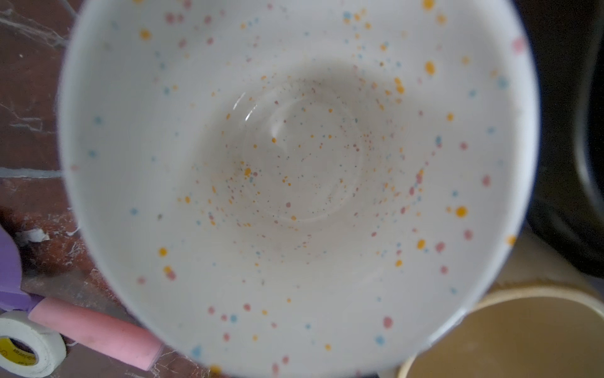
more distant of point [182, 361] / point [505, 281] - point [182, 361]
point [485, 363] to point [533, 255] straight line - 3.0 in
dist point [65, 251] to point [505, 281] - 11.8 in
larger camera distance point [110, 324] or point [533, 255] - point [110, 324]
